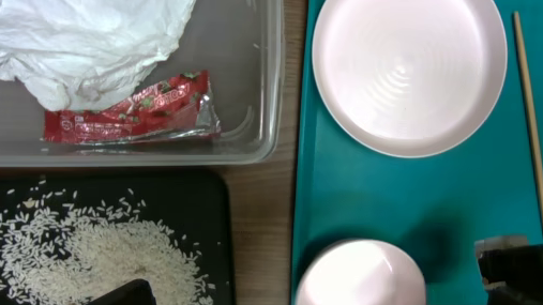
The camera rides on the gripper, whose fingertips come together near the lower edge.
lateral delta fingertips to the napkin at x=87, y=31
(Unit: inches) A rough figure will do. 8 in to the left or so.
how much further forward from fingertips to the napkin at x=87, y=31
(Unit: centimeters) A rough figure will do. Around 23 cm forward.
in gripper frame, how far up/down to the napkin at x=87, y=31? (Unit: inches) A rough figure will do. The gripper should go 2 in up.
